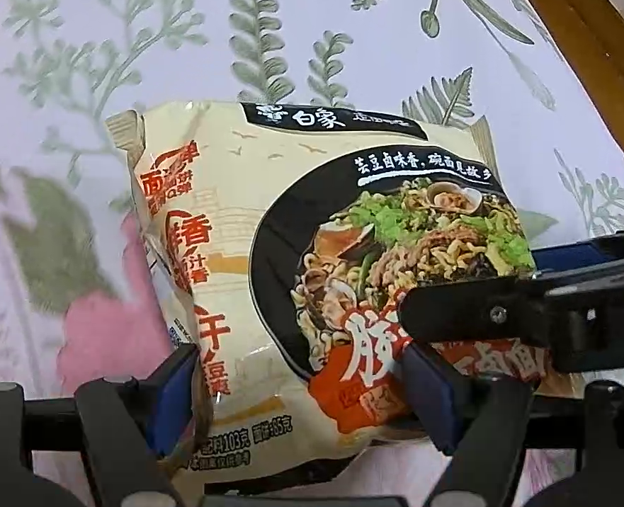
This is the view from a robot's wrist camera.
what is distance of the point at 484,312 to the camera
That's 14.5 cm.
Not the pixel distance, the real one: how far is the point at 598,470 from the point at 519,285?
Close to 7.9 cm.
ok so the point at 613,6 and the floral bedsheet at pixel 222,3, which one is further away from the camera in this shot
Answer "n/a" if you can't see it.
The point at 613,6 is the farther one.
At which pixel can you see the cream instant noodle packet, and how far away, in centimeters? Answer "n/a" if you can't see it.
329,258, 16.5 cm
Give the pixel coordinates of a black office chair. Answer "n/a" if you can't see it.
n/a
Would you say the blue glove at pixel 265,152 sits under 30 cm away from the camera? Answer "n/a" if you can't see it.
n/a
